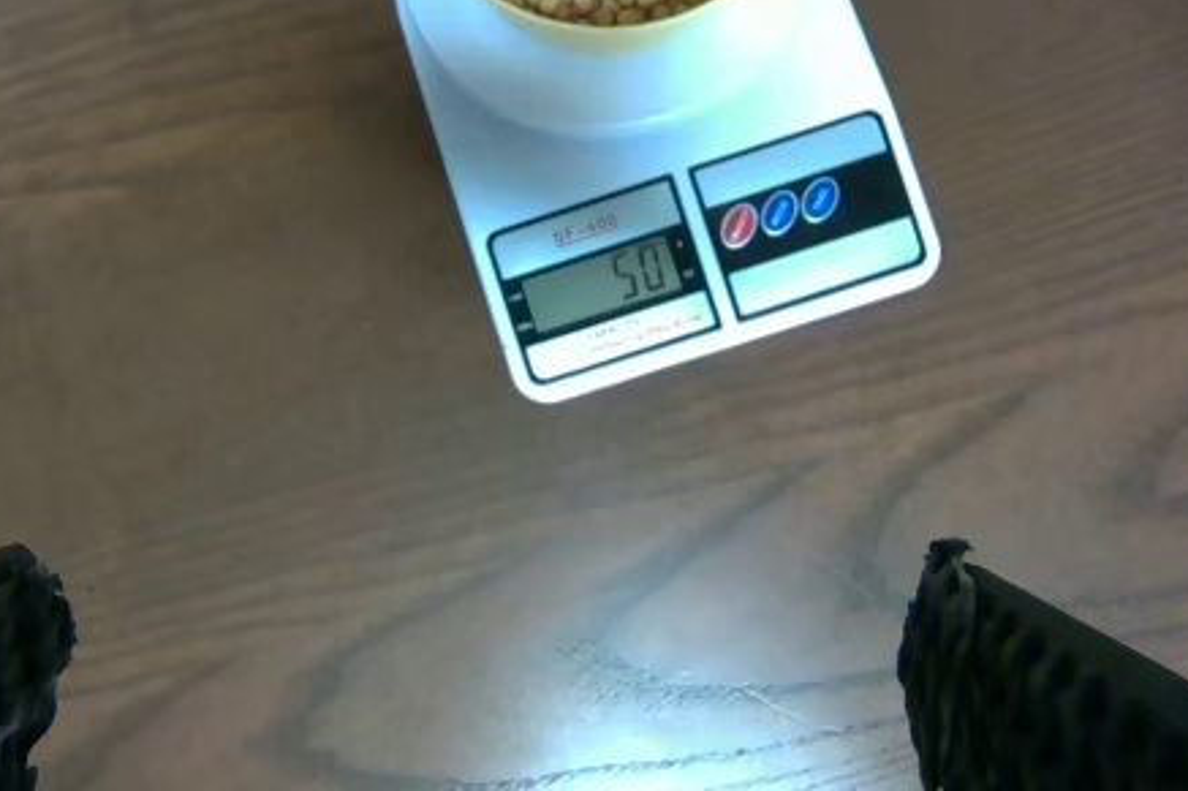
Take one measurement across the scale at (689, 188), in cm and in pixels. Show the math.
Physical span ~ 15.0 cm
Opposite edges: (444, 160), (859, 29)
Span in pixels = sqrt((859 - 444)**2 + (160 - 29)**2) = 435 px
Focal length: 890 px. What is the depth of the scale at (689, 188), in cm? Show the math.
Depth = focal length * physical span / span in pixels = 890 * 15.0 / 435 = 30.7 cm
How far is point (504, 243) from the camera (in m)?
0.306
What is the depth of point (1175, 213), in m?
0.306
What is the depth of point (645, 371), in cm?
30.2
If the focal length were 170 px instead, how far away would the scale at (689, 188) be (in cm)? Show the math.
Depth = focal length * physical span / span in pixels = 170 * 15.0 / 435 = 5.9 cm
